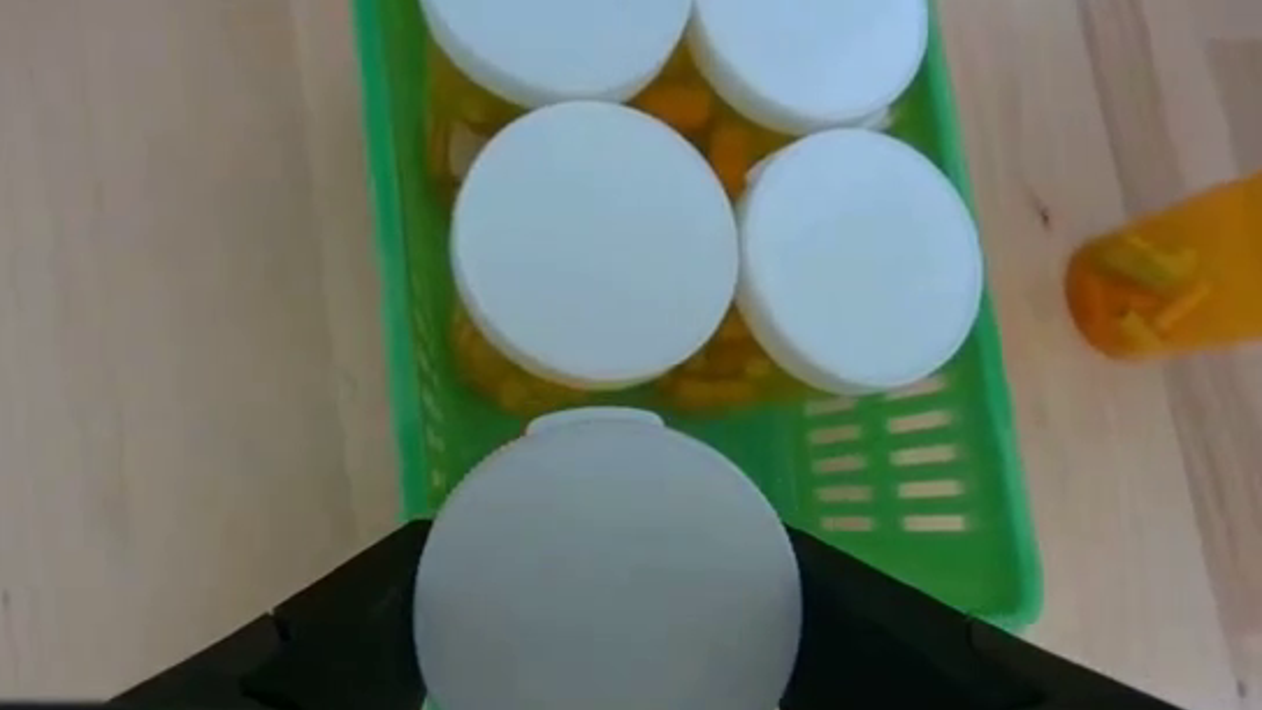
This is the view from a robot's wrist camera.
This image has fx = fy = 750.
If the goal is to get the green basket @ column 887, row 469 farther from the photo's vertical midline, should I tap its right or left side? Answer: left
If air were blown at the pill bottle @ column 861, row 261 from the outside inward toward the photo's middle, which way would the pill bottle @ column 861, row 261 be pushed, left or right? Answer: left
